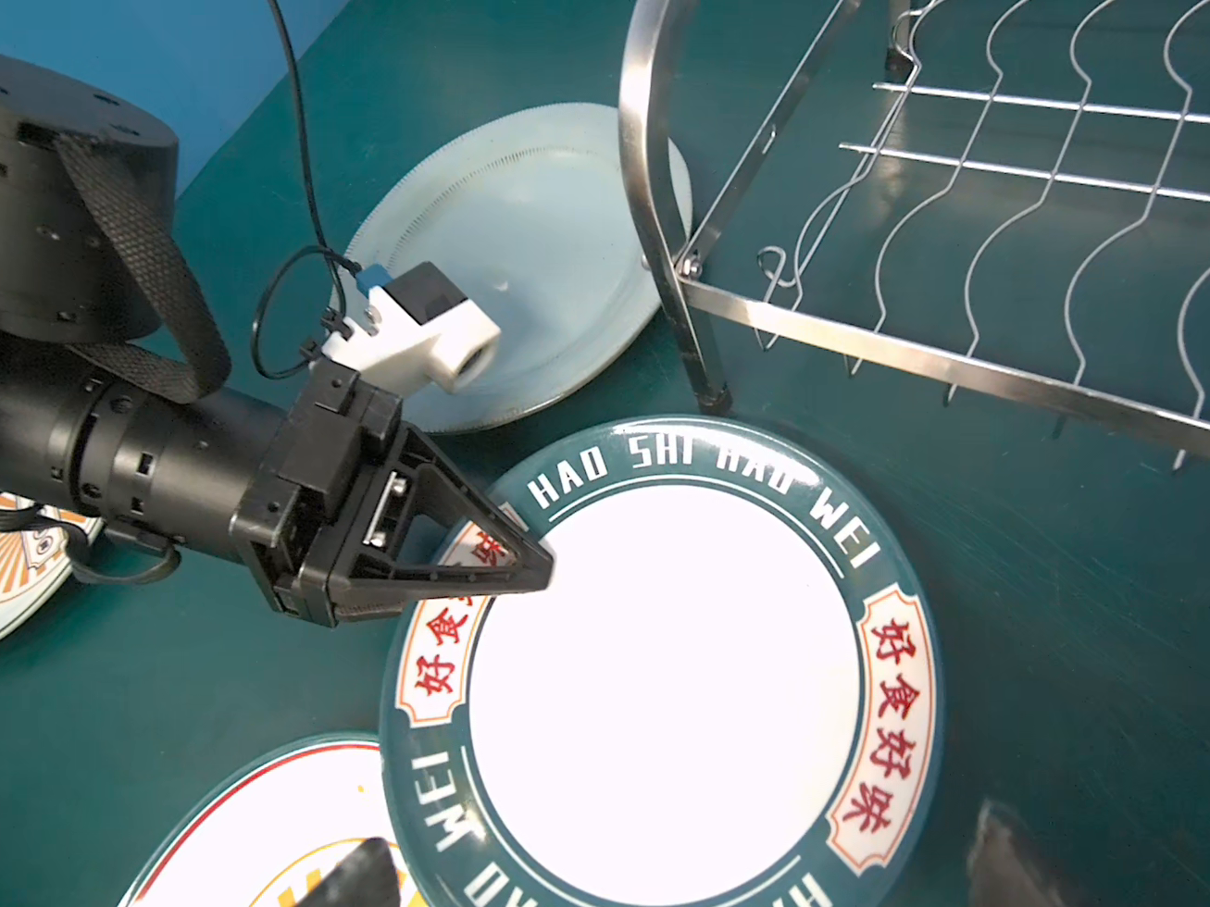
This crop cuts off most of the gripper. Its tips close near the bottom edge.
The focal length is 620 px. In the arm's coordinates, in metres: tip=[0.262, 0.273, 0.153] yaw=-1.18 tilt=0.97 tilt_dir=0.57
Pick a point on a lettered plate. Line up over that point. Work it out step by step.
Lettered plate: at (660, 734)
Going straight down, the gripper lands at: (759, 856)
Gap right in the image ≈ -0.034 m
Gap up in the image ≈ 0.038 m
Image right, in the arm's axes = (cos(yaw), sin(yaw)) = (cos(-1.18), sin(-1.18)) = (0.381, -0.925)
Image up, in the arm's axes = (-sin(yaw), cos(yaw)) = (0.925, 0.381)
Move = gap right * image right + gap up * image up = -0.034 * (0.381, -0.925) + 0.038 * (0.925, 0.381) = (0.022, 0.046) m
New position = tip + move = (0.262, 0.273) + (0.022, 0.046) = (0.284, 0.319) m
Distance to move = sqrt(0.022^2 + 0.046^2) = 0.051 m
Already lined up (within 0.02 m)? 0.051 >= 0.02, so no
